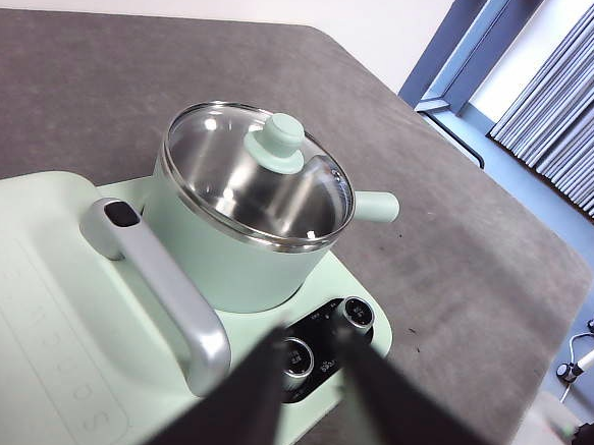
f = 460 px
Could you estimate how far the steamer near [234, 263] is from the camera? A rough figure will do.
Answer: 32 cm.
I want to know how far the lid near [255, 177] is from point [517, 94]. A rough figure will do.
Answer: 346 cm.
Which is the far one, the lid near [255, 177] or point [471, 381]?
Answer: Point [471, 381].
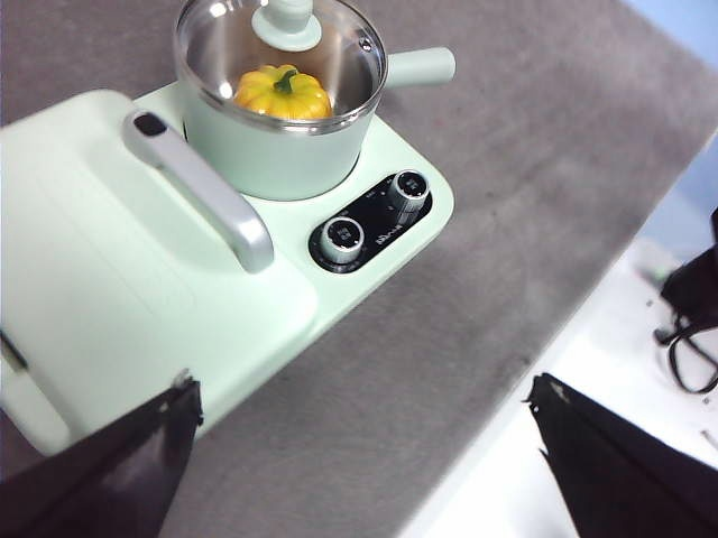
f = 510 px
Could you estimate how far point [134, 146] is from the camera? A rough figure will do.
Answer: 36 cm.
I want to know how far the yellow-orange pumpkin near [282, 93] is from point [134, 146]. A rough figure will do.
Answer: 11 cm.
Which is the far one, the yellow-orange pumpkin near [282, 93] or point [453, 139]?
Answer: Point [453, 139].
